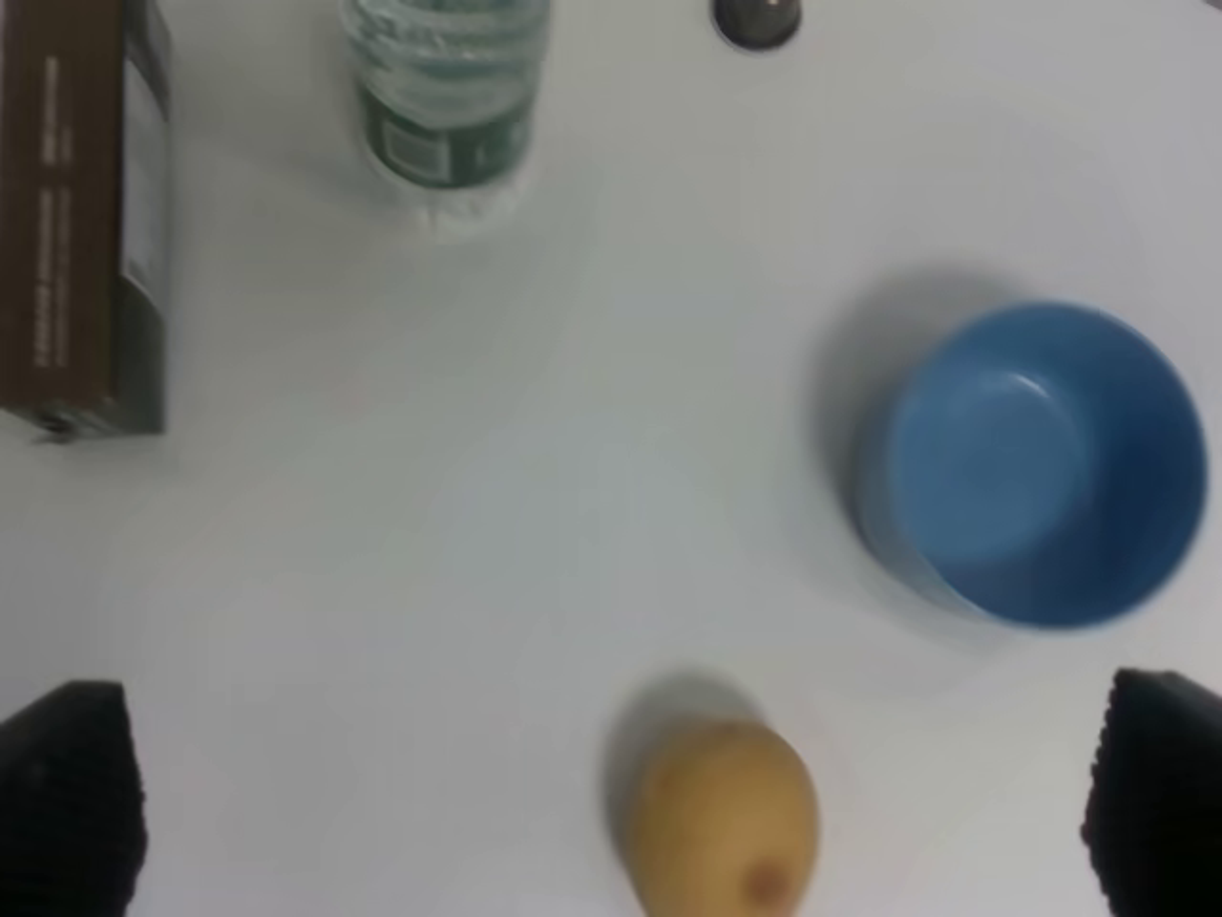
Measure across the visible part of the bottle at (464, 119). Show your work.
Actual span ≈ 5.3 cm
Edge pixels: (361, 119), (531, 119)
Span in pixels = 531 − 361 = 170 px
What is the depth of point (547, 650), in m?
0.401
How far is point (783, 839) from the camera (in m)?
0.355
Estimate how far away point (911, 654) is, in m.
0.417
